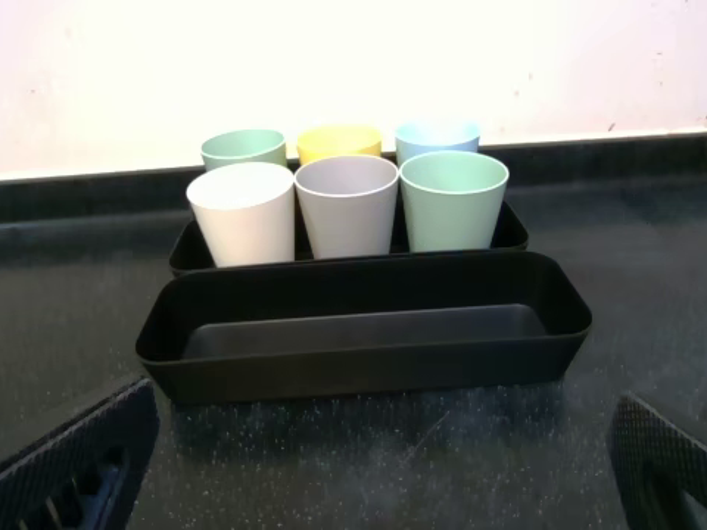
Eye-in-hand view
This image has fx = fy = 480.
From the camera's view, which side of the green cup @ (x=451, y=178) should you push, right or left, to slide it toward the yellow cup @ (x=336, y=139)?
right
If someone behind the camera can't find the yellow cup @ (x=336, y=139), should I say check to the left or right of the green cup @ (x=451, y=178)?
left
